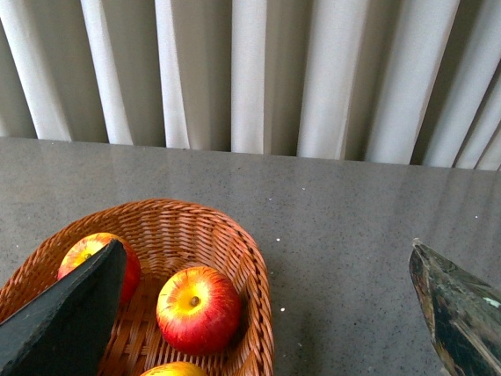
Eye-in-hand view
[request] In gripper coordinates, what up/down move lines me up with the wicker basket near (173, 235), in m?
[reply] Down: 0.195 m.
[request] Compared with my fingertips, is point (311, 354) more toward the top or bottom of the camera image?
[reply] Bottom.
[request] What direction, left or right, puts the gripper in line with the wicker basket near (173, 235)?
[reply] Left.
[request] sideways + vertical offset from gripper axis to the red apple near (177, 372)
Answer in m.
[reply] Left: 0.045 m; down: 0.153 m.
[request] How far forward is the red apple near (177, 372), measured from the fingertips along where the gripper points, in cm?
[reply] 5.6 cm.
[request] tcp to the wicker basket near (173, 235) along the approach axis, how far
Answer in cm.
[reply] 24.7 cm.
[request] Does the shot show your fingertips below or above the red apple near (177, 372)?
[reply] Above.
